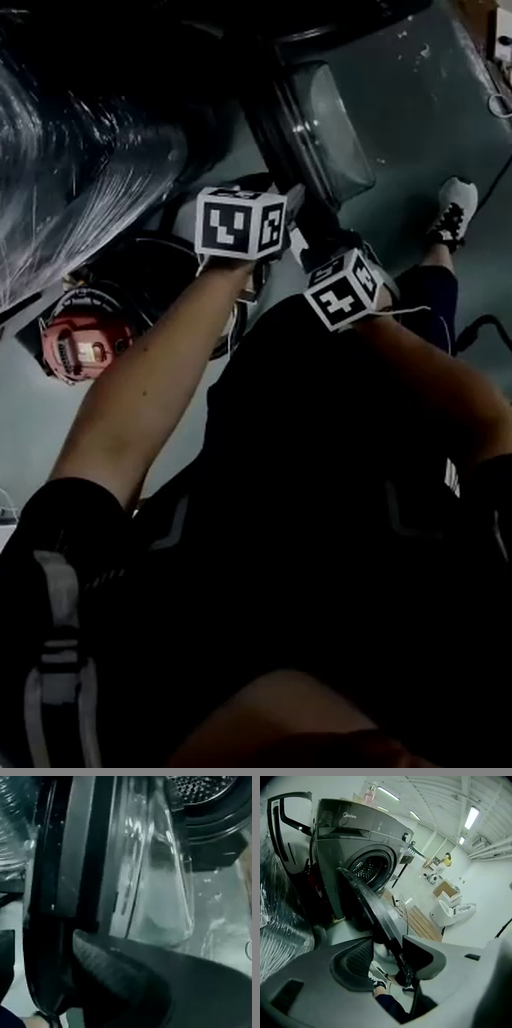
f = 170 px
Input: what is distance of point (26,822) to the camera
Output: I'd estimate 41.2 centimeters.
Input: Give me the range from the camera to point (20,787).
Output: The camera is 33.8 centimeters from point (20,787).
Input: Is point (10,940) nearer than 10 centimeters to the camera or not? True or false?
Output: true
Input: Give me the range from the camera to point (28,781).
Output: Somewhere near 35.4 centimeters.
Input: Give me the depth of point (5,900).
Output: Roughly 72.3 centimeters.
